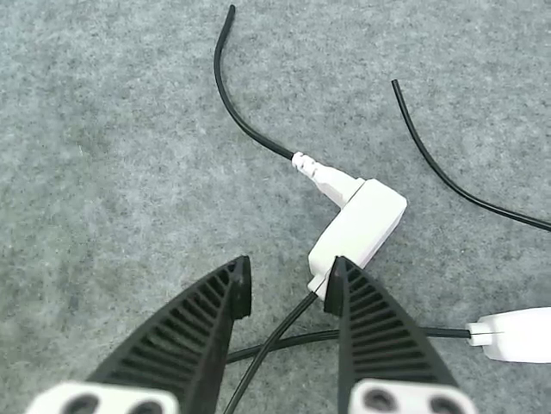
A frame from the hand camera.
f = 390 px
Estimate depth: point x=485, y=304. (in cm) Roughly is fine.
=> 18 cm
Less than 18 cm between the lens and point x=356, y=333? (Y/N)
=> Y
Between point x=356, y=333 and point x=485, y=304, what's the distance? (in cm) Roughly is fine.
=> 12 cm
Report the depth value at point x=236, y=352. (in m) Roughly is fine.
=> 0.17 m
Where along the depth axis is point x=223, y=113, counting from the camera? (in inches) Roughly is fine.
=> 8 in
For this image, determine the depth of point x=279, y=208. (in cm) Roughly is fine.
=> 19 cm
